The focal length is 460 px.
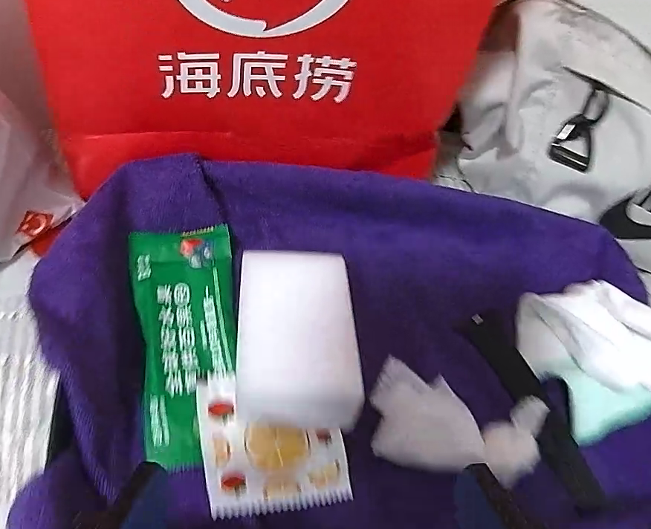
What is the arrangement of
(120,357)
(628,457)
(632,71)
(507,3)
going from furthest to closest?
(507,3) > (632,71) > (628,457) > (120,357)

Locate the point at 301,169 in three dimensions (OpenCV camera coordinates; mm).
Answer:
(-13, -54, 256)

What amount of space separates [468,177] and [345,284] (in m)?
0.177

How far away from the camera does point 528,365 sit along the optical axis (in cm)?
23.7

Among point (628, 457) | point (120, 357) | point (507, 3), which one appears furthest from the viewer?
point (507, 3)

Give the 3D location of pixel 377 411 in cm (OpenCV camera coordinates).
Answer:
(2.5, 6.9, 20.9)

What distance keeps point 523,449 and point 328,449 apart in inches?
3.81

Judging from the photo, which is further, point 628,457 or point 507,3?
point 507,3

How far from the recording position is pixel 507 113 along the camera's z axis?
0.284 meters

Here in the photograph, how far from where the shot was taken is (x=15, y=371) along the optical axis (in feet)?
0.626

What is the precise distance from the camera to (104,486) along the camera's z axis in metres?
0.153

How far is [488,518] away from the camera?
82 millimetres

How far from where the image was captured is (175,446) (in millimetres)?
177

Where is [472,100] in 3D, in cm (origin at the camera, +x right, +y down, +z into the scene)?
(9.9, -11.6, 29.0)

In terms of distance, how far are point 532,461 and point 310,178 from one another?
19.3cm

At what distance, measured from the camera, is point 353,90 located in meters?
0.228

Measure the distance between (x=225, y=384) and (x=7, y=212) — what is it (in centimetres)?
16.6

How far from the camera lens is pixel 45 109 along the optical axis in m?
0.229

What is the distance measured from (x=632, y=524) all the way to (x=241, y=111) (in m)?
0.293

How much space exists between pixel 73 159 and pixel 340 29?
0.167 meters

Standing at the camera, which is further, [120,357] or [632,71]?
[632,71]

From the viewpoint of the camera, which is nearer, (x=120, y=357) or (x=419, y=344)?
(x=120, y=357)

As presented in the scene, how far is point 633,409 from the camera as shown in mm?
213
